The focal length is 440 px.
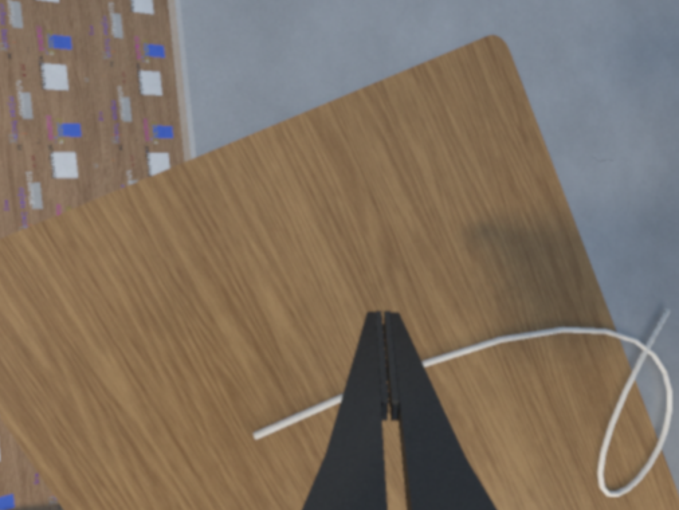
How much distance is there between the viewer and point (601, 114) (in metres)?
0.317

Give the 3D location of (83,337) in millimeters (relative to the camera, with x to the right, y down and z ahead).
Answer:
(-102, 33, 178)

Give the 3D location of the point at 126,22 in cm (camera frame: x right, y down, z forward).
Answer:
(-46.3, -50.7, 96.9)

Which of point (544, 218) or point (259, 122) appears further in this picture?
point (544, 218)

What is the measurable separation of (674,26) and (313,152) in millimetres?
340

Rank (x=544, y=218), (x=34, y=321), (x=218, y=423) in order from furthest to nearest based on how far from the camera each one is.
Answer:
(x=544, y=218) > (x=218, y=423) > (x=34, y=321)

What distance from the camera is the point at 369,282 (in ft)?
0.766

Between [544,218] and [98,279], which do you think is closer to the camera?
[98,279]

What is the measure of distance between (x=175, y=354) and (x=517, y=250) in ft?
0.679

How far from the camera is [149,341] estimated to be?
188 millimetres

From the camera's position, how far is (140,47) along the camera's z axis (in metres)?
0.979

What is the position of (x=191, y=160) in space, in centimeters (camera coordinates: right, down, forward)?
(-6.6, -4.2, 19.8)

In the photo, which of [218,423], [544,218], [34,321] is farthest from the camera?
[544,218]

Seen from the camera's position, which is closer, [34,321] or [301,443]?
[34,321]

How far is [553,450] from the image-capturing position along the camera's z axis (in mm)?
287

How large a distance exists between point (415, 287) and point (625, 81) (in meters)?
0.241

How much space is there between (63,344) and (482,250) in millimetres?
218

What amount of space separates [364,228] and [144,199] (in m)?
0.106

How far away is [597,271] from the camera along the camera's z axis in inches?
12.25

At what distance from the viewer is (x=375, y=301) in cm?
23.5

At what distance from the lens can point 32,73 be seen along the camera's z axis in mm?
894

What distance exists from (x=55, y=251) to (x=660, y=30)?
441 mm

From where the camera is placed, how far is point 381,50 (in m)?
0.242
